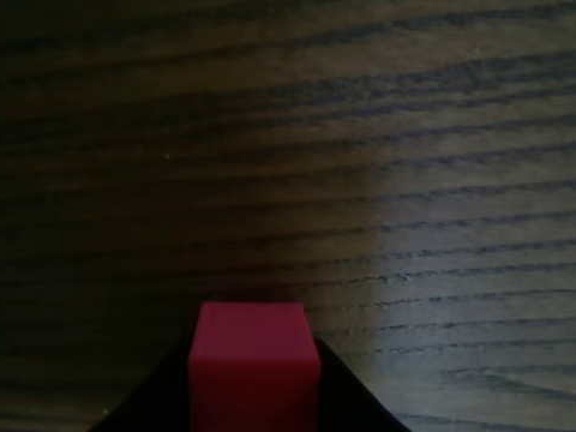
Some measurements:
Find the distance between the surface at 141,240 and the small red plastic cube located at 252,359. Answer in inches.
about 1.6 inches
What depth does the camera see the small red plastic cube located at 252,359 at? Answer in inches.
about 2.9 inches
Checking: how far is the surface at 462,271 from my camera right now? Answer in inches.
about 4.2 inches
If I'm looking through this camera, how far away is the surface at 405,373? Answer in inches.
about 4.3 inches
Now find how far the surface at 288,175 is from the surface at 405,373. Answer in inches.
about 2.5 inches
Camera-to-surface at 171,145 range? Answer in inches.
about 3.5 inches
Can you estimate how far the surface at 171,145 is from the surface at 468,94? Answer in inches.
about 2.8 inches
